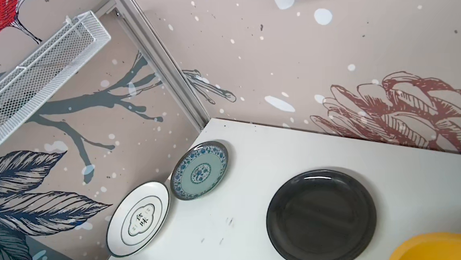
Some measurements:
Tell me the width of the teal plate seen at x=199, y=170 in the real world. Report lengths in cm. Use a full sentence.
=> In reality, the teal plate seen at x=199, y=170 is 15.4 centimetres wide.
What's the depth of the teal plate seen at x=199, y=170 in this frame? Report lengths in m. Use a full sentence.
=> The teal plate seen at x=199, y=170 sits 0.621 metres from the camera.
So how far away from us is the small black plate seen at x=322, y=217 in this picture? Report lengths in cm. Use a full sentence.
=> In camera coordinates, the small black plate seen at x=322, y=217 has a depth of 40.1 centimetres.
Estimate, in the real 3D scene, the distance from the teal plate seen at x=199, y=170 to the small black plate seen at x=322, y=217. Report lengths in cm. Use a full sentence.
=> The teal plate seen at x=199, y=170 and the small black plate seen at x=322, y=217 are 29.3 centimetres apart.
